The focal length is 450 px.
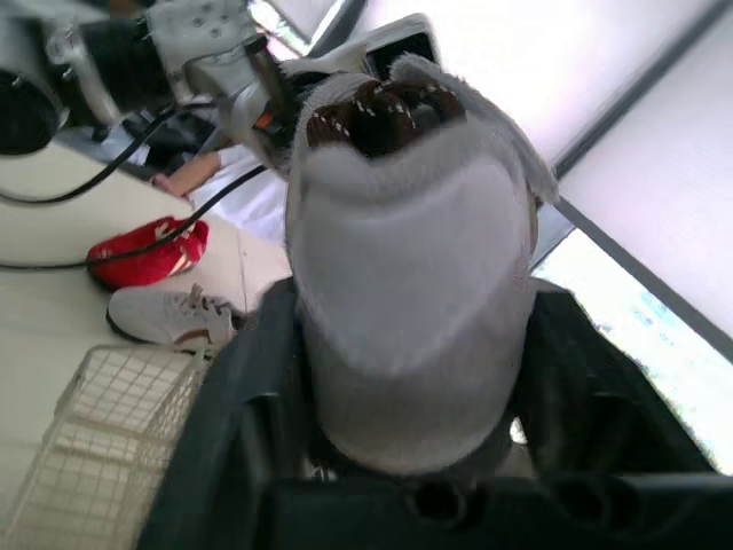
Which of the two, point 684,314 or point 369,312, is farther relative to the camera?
point 684,314

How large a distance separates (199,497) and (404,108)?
2.65 inches

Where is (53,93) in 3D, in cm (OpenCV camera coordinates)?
(-18.4, -10.4, 26.1)

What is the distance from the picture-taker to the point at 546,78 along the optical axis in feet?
3.15

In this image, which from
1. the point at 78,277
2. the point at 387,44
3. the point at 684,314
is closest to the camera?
the point at 387,44

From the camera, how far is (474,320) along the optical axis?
2.53 inches

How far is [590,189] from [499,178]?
1057 mm

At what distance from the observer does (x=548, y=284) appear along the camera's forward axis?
0.08 m

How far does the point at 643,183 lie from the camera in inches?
35.95

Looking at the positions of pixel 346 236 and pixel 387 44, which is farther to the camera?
pixel 387 44

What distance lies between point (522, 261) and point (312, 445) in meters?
0.04

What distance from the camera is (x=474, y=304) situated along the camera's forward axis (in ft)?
0.21

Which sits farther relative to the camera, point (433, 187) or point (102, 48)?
point (102, 48)

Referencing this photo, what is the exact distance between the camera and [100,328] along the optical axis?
1.493ft

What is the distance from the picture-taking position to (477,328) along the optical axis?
0.07 m

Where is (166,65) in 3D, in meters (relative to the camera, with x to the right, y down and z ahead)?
(-0.123, -0.126, 0.274)

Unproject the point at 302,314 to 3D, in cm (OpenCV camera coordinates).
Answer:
(-1.0, 0.7, 7.4)

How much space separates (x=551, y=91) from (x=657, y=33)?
0.725ft

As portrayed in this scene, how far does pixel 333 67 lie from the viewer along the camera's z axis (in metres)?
0.24

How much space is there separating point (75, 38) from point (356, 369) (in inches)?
11.67

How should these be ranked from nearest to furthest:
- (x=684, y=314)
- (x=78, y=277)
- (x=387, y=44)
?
(x=387, y=44)
(x=78, y=277)
(x=684, y=314)

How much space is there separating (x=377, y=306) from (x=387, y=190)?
0.67 inches

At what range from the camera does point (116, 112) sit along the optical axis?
285 millimetres
